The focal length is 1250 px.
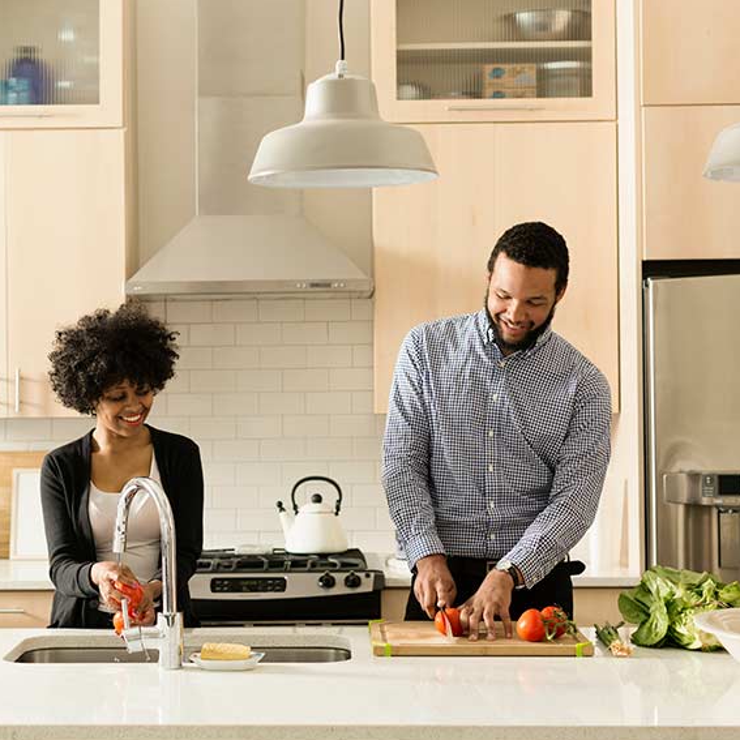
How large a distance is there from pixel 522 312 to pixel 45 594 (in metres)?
1.96

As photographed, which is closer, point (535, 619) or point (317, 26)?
point (535, 619)

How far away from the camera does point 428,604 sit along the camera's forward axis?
271cm

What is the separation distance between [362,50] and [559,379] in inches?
83.2

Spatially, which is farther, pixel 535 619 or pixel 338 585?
pixel 338 585

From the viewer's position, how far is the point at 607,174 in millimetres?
4202

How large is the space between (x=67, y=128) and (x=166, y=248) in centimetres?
53

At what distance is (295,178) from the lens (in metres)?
2.77

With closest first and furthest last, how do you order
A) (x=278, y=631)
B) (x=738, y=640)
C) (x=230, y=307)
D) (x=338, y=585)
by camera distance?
(x=738, y=640) < (x=278, y=631) < (x=338, y=585) < (x=230, y=307)

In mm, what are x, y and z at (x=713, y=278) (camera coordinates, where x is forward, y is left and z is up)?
(3822, -1052, 280)

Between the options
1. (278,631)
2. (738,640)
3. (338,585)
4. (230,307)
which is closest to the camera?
(738,640)

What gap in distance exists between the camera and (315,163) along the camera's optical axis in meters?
2.42

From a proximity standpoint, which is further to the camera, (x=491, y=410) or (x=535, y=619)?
(x=491, y=410)

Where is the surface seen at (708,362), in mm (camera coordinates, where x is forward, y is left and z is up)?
(3822, -1036, 24)

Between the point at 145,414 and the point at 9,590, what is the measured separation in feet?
4.41

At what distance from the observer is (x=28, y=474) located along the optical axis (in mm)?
4463

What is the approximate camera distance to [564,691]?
209 cm

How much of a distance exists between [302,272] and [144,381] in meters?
1.42

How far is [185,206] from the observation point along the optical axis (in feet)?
15.0

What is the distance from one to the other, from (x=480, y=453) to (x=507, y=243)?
493 mm

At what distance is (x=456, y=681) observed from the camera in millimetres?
2162

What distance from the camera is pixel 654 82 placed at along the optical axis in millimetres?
3981

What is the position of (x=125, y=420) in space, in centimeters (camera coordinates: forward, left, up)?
(281, 55, -11)
